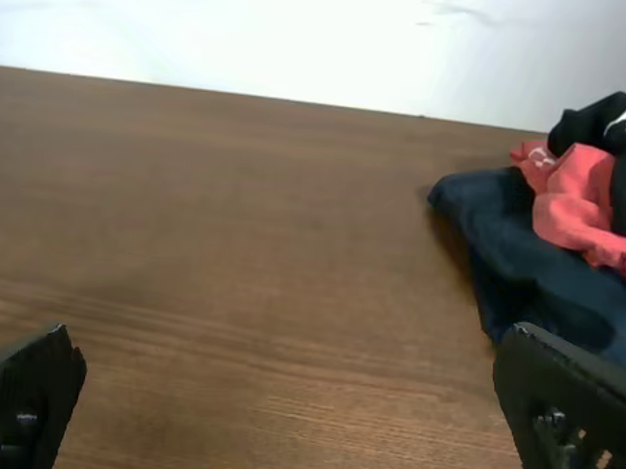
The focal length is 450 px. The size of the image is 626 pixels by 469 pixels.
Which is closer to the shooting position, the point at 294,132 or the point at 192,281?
the point at 192,281

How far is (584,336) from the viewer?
10.43 inches

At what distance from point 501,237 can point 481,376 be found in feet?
0.339

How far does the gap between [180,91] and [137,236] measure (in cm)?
30.6

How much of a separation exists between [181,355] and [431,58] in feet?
1.520

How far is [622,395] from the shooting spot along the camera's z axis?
0.066 metres

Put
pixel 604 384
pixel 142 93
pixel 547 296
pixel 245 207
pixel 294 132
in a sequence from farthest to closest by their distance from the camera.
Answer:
pixel 142 93
pixel 294 132
pixel 245 207
pixel 547 296
pixel 604 384

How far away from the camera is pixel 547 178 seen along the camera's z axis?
374 millimetres

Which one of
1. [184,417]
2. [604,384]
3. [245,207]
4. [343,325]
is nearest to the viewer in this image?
[604,384]

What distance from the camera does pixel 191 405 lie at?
0.254 meters

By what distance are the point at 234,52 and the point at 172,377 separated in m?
0.442

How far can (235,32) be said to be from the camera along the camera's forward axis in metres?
0.552

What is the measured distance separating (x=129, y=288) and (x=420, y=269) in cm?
22.6

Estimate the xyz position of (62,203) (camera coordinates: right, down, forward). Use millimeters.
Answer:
(-223, -28, 382)

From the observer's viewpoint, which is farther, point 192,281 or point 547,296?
point 192,281

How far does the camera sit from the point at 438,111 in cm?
59.6

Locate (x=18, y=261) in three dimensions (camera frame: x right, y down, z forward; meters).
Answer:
(-0.224, 0.020, 0.324)

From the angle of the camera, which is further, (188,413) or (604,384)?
(188,413)

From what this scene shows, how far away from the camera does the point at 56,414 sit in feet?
0.282

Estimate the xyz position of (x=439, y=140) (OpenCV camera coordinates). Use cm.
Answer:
(15.4, -11.5, 55.3)

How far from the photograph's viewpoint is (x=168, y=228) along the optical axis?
1.218ft

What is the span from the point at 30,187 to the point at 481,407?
41.0 cm

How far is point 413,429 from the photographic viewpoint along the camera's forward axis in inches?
10.21
